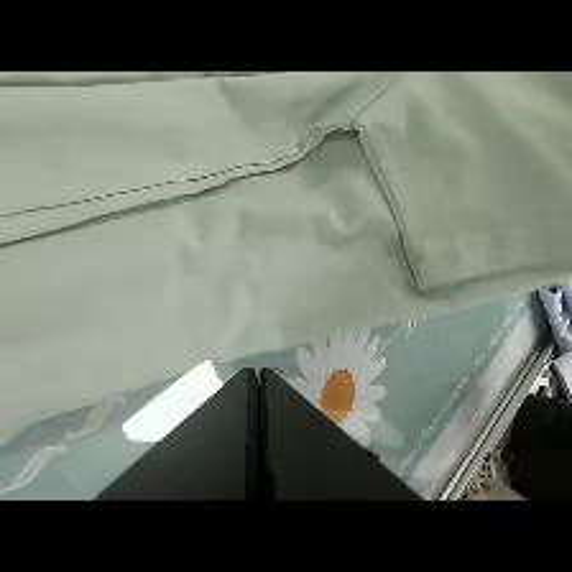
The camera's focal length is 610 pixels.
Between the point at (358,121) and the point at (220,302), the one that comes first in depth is the point at (220,302).
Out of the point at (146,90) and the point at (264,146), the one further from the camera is the point at (264,146).
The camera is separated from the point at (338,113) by 41.3 centimetres.
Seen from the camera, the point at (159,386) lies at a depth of 32.4 centimetres.
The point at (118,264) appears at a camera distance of 30.0 centimetres.
